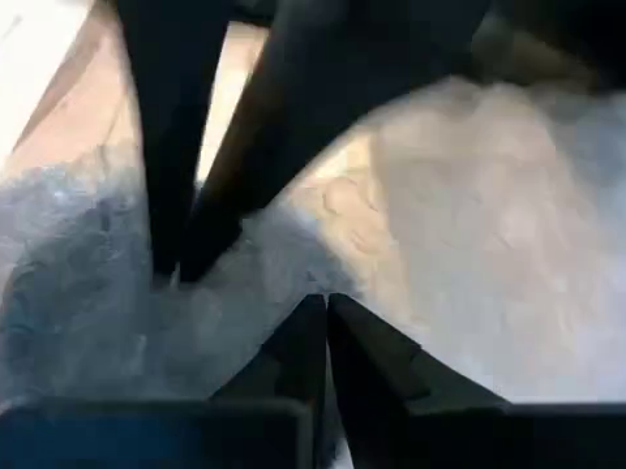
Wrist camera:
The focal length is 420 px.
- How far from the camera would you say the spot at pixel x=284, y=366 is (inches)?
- about 2.6 in
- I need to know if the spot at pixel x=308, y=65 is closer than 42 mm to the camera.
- no
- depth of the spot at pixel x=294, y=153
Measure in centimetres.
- about 8.7 cm
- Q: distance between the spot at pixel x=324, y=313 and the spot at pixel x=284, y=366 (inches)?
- about 1.1 in
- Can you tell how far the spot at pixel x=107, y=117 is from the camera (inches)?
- about 10.0 in
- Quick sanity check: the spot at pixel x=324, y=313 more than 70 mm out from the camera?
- yes
